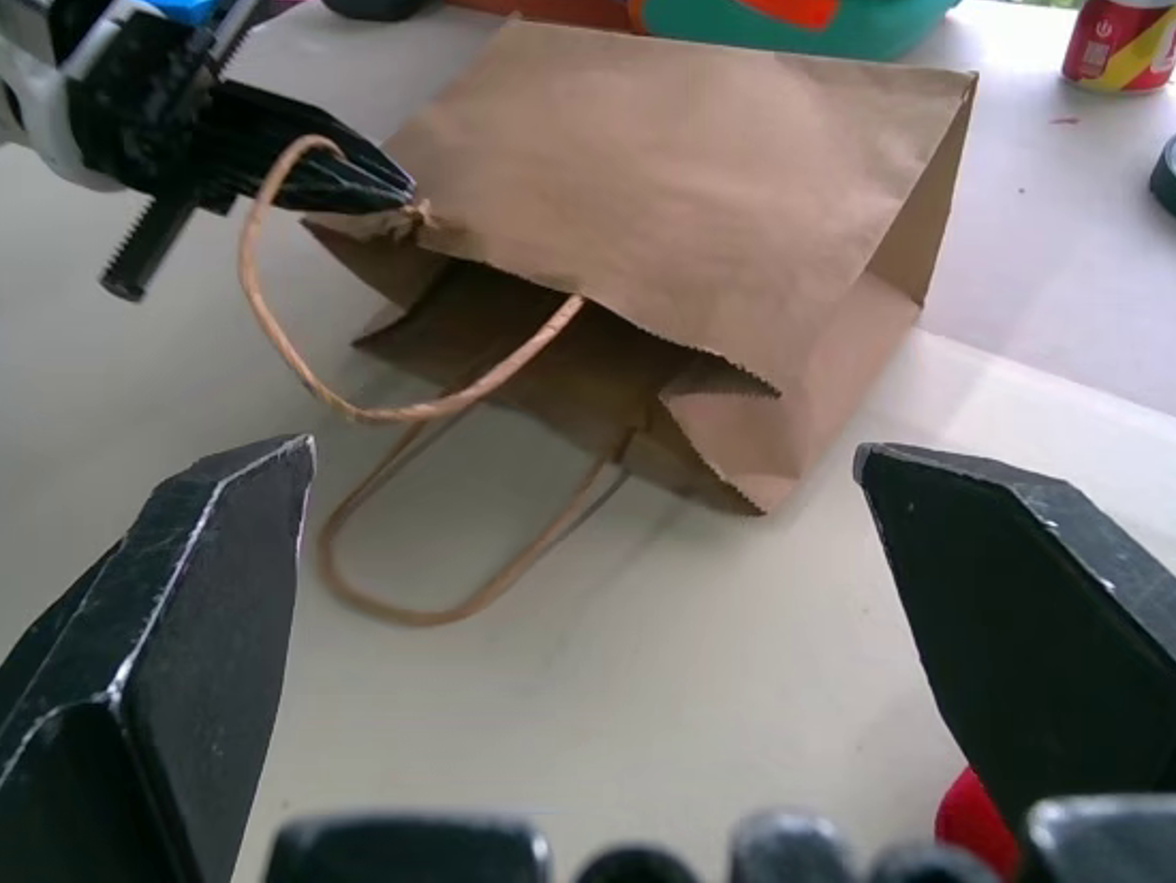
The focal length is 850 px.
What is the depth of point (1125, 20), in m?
0.440
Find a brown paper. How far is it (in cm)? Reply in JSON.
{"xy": [740, 204], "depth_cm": 28.3}
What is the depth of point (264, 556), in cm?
8.5
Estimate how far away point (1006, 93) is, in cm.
47.9
